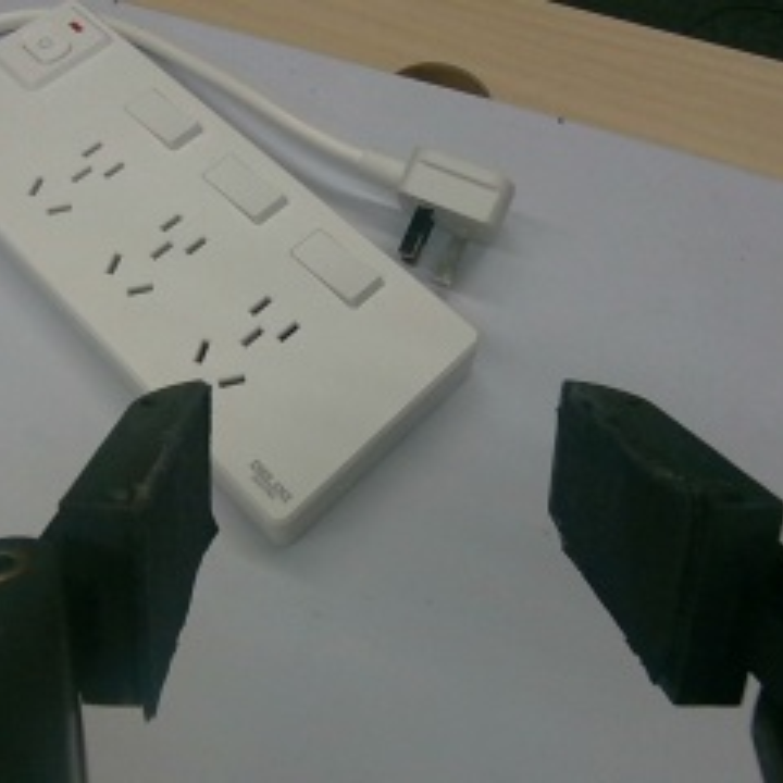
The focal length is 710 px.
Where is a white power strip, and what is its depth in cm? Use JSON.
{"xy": [210, 272], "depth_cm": 22.3}
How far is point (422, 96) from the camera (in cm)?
28.3
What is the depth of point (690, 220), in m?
0.256
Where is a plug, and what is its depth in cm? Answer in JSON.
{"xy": [451, 190], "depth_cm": 22.4}
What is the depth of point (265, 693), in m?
0.197
